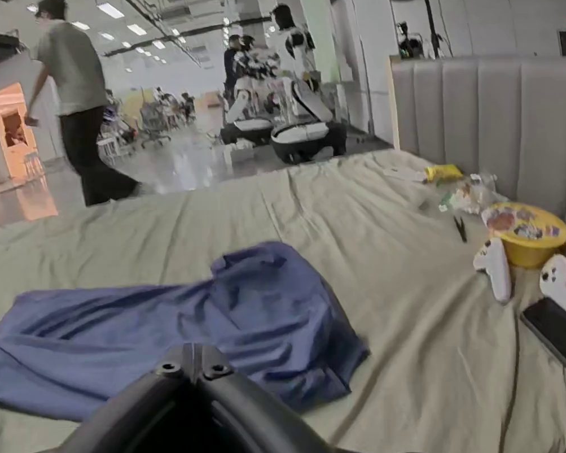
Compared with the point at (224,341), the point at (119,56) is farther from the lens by 577.4cm.
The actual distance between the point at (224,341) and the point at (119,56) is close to 802.4cm.
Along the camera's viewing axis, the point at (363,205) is 82.3cm out.
